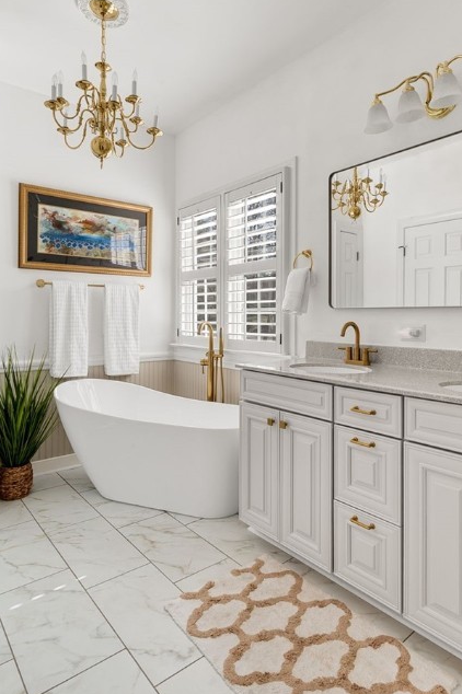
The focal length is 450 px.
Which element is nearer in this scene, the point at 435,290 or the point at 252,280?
the point at 435,290

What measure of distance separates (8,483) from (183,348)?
164 cm

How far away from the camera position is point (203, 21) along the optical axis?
236 cm

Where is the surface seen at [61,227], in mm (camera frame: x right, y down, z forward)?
(-1266, -904, 3348)

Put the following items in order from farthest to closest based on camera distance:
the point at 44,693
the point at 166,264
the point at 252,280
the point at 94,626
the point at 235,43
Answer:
the point at 166,264 → the point at 252,280 → the point at 235,43 → the point at 94,626 → the point at 44,693

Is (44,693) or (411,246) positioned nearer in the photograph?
(44,693)

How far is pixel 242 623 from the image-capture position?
5.74 ft

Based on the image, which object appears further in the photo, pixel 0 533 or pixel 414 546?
pixel 0 533

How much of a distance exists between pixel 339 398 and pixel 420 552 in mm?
597

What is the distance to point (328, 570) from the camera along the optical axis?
6.28 feet

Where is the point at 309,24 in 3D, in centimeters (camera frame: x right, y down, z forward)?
(43, -179, 237)

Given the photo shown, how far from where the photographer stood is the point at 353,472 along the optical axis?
1799 millimetres

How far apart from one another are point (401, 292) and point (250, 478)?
47.4 inches

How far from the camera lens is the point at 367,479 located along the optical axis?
1.74 m

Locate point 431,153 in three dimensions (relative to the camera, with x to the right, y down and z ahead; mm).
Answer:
(931, -897, 2002)

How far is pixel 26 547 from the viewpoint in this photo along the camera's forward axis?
2324 mm

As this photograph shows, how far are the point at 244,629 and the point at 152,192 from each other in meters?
3.26

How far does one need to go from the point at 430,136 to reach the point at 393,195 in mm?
305

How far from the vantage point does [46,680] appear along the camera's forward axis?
4.96ft

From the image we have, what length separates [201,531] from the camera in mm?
2465

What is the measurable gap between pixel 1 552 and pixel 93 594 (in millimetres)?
657

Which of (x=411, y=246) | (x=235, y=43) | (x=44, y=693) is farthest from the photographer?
(x=235, y=43)

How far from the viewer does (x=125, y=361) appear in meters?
3.63
